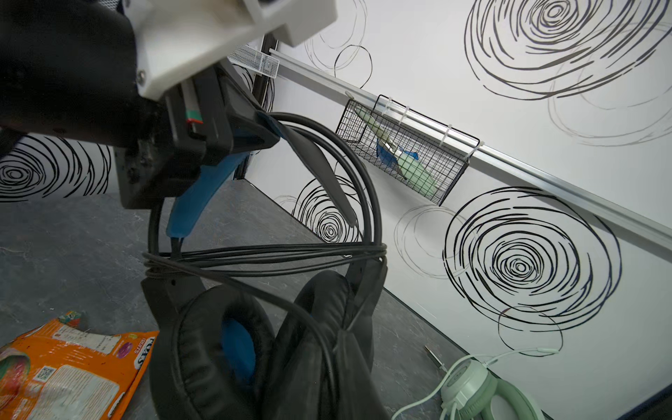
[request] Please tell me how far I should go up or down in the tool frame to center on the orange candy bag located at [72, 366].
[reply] Down 17.0 cm.
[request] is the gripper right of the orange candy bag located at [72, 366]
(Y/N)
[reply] Y.
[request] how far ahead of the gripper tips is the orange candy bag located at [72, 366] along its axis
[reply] ~9.5 cm.
